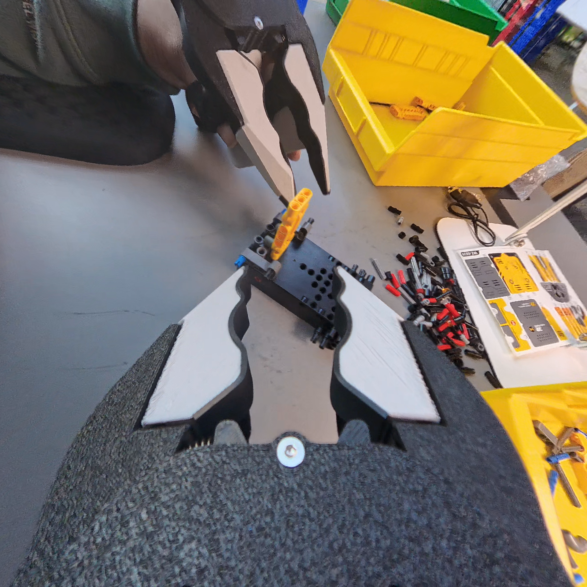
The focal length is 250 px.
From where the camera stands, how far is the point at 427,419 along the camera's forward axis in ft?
0.203

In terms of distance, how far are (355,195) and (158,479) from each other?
310 millimetres

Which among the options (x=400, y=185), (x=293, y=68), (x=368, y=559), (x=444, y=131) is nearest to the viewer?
(x=368, y=559)

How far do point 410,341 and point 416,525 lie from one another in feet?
0.171

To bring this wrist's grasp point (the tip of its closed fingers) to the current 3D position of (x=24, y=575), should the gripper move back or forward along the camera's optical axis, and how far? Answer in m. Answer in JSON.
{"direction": "back", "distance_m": 0.113}

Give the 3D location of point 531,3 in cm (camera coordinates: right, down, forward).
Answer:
(298.4, -363.7, 309.2)

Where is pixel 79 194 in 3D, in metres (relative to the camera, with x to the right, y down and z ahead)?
(-0.174, -0.080, 0.201)

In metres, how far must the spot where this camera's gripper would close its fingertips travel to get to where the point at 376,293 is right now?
0.124

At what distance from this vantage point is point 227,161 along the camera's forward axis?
0.856ft

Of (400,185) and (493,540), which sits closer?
(493,540)

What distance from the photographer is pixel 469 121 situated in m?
0.240

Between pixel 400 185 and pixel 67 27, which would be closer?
pixel 67 27

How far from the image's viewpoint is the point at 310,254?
21.3 cm

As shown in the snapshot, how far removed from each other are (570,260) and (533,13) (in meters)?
5.168

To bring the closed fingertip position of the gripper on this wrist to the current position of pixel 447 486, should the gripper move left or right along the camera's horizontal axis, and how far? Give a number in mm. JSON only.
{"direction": "right", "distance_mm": 29}

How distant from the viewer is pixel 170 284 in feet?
0.629

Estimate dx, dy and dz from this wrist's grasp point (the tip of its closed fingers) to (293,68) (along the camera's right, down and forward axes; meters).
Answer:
(0.000, -0.146, 0.023)

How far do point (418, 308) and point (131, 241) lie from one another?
0.265 metres

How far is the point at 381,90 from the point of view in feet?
1.262

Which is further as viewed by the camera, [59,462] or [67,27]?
[67,27]

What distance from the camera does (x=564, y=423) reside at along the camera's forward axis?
225 millimetres

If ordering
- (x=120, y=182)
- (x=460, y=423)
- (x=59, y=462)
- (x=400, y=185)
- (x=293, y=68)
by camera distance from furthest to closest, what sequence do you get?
(x=400, y=185) > (x=120, y=182) > (x=293, y=68) > (x=59, y=462) > (x=460, y=423)

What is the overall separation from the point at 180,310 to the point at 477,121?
1.074ft

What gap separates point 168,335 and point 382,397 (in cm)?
7.2

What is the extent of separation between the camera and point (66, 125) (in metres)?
0.200

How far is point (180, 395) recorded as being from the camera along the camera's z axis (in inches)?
2.64

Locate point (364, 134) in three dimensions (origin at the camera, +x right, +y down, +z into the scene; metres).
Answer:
(0.084, -0.188, 0.291)
